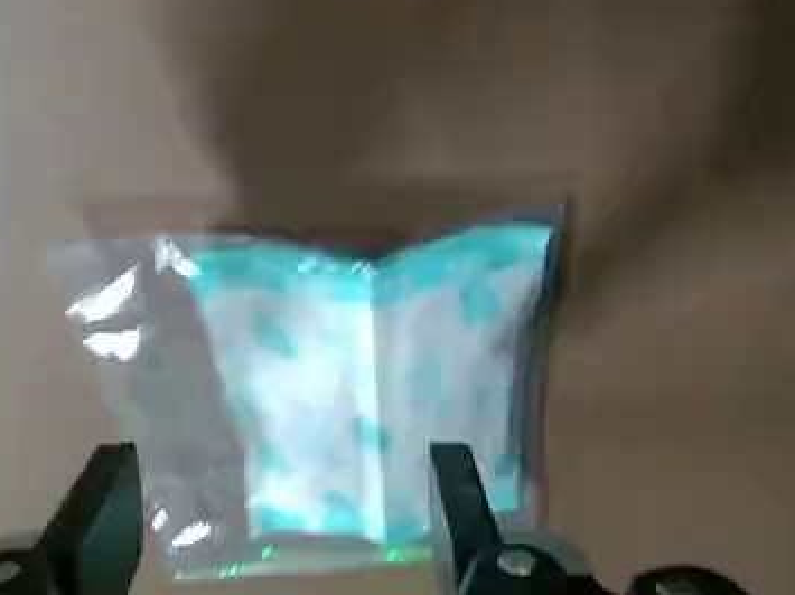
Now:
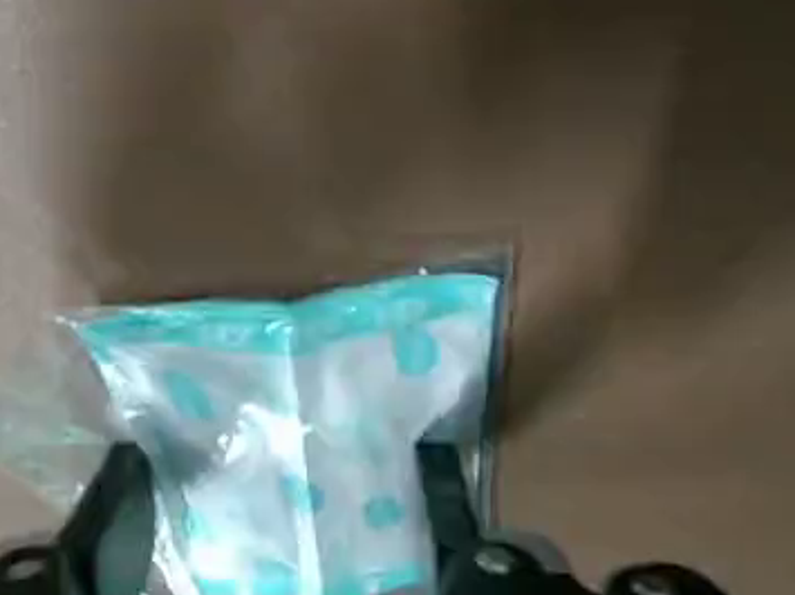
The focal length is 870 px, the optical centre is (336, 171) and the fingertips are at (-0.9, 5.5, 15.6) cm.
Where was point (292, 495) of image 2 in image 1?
[363, 436]
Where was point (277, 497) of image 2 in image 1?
[350, 436]
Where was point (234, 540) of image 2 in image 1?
[307, 473]
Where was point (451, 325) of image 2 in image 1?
[509, 277]
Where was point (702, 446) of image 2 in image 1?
[740, 385]
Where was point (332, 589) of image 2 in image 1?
[394, 525]
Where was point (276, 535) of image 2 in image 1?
[346, 472]
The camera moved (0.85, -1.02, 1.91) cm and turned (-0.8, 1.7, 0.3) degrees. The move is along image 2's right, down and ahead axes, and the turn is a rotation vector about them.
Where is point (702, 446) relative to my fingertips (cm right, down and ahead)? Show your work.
In image 1: (740, 385)
Lens distortion: small
With the camera's turn undone = (740, 385) rotated by (0.8, -1.7, -0.3) degrees = (709, 367)
Shift in y = 367 - 446 = -79 px
Pixels from centre = 367 - 171 = 196 px
Depth = (focal length · move down - pixels from centre · move ahead) / shift = (870 · (-1.02) - 196 · 1.91) / (-79) = (-887.4 - 374.36) / (-79) = -1261.76 / (-79) = 16.0 cm
Right of the camera = (x - centre x) · depth / focal length = (702 - 336) · 16.0 / 870 = 6.7 cm
Down from the camera = (y - centre y) · depth / focal length = (446 - 171) · 16.0 / 870 = 5.1 cm
From the fingertips = (right, down, depth) - fingertips = (6.7, 5.1, 16.0) - (-0.9, 5.5, 15.6) = (7.6, -0.4, 0.4) cm
Between the fingers? no
